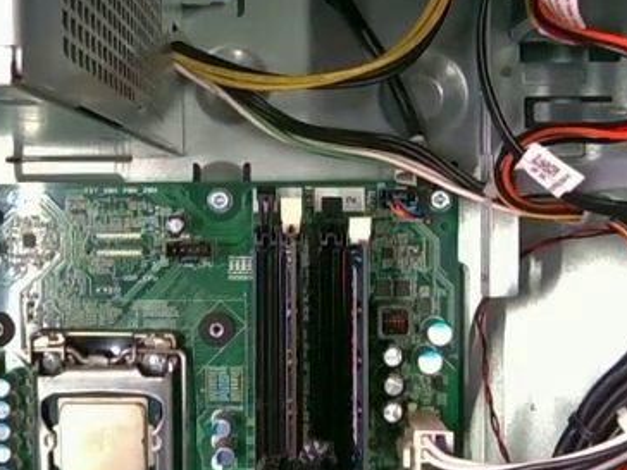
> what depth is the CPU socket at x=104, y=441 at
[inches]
8.7 inches
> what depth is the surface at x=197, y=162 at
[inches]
9.2 inches
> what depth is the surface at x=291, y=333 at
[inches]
8.8 inches
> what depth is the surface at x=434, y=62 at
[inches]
9.4 inches
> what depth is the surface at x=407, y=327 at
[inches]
8.8 inches
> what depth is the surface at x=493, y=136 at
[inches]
9.3 inches
